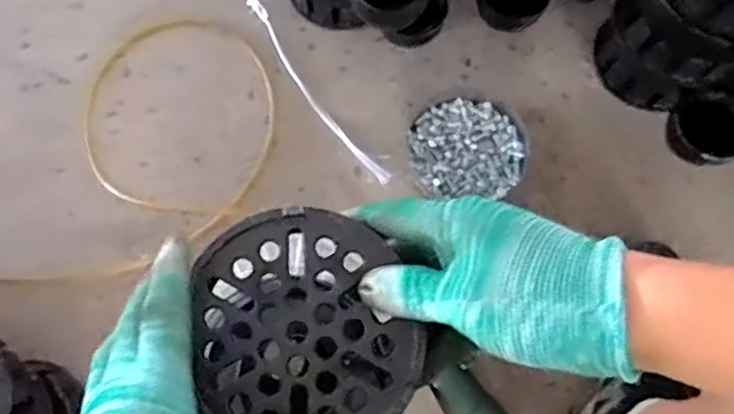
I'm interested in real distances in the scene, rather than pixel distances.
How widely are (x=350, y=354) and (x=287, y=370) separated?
0.04 metres

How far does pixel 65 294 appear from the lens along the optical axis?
2.390 ft

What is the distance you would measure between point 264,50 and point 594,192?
0.41 metres

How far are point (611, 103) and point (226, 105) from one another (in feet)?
1.47

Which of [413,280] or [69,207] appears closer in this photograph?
[413,280]

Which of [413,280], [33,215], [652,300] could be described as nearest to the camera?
[652,300]

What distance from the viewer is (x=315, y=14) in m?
0.82

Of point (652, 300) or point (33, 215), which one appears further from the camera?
point (33, 215)

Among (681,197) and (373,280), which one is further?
(681,197)

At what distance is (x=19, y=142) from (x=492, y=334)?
65.5 centimetres

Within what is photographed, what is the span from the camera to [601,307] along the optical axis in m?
0.30

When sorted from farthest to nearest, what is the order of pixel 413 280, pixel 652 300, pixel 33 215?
pixel 33 215, pixel 413 280, pixel 652 300

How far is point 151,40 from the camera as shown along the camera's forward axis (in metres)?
0.79

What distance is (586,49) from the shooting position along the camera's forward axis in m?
0.82

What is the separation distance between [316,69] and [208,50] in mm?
132

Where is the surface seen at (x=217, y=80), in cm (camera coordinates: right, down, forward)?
(-17.9, -15.2, 79.0)

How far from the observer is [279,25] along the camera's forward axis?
0.81m

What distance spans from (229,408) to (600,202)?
53.6 centimetres

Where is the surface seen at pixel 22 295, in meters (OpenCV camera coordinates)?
(-0.385, 0.099, 0.722)

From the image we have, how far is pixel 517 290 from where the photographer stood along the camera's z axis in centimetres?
31.4

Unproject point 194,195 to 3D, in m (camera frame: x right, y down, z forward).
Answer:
(-0.199, -0.014, 0.760)

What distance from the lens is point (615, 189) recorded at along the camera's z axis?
0.78 m

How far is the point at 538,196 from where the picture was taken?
76.1 cm
